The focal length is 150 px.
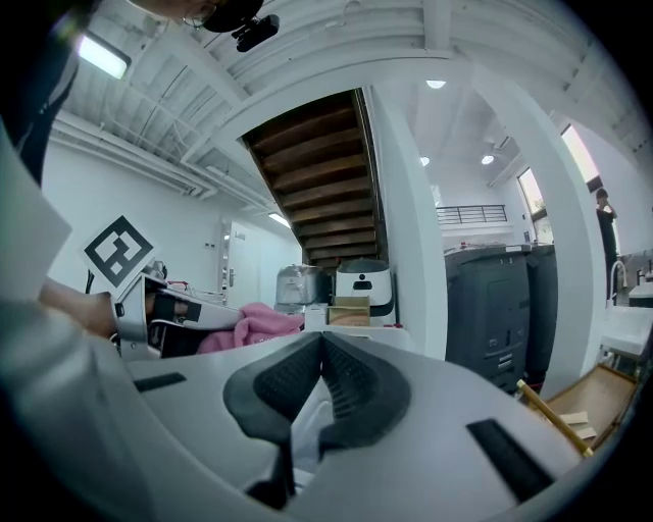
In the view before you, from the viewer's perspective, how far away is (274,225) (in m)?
3.968

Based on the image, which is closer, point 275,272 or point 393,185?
point 393,185

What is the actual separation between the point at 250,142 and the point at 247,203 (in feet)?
4.858

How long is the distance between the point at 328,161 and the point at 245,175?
55.11 inches

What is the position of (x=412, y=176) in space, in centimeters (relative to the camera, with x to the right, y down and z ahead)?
(42.4, -39.2, 63.9)

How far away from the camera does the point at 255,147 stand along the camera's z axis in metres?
1.436

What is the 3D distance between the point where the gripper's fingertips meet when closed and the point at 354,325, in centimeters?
110.8

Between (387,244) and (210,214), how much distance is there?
9.912 feet

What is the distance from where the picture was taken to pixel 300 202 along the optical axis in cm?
194.4

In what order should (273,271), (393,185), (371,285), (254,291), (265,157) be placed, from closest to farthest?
(393,185) → (371,285) → (265,157) → (254,291) → (273,271)

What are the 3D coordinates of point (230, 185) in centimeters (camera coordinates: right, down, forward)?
(-140.7, -107.6, 194.6)

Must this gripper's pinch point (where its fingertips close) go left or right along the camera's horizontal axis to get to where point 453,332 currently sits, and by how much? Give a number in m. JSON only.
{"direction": "right", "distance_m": 0.709}

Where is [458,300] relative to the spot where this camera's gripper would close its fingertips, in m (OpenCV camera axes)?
(0.715, 0.174, 0.546)

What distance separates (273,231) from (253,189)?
5.669ft

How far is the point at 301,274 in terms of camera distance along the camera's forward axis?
166.0 cm

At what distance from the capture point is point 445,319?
0.522 m

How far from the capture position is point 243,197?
7.774 feet

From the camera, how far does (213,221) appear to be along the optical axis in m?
2.307

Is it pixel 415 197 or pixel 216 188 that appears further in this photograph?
pixel 216 188

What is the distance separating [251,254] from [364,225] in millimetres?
2345

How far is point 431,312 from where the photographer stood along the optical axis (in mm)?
551

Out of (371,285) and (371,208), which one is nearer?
(371,285)

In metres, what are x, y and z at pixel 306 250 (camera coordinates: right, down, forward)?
(-0.328, -0.129, 2.680)

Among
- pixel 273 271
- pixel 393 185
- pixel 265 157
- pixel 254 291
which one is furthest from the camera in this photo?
pixel 273 271

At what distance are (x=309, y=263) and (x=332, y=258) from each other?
0.428 metres

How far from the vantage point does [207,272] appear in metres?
2.152

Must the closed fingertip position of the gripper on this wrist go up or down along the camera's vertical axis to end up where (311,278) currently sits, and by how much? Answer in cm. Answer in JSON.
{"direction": "down", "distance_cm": 18.1}
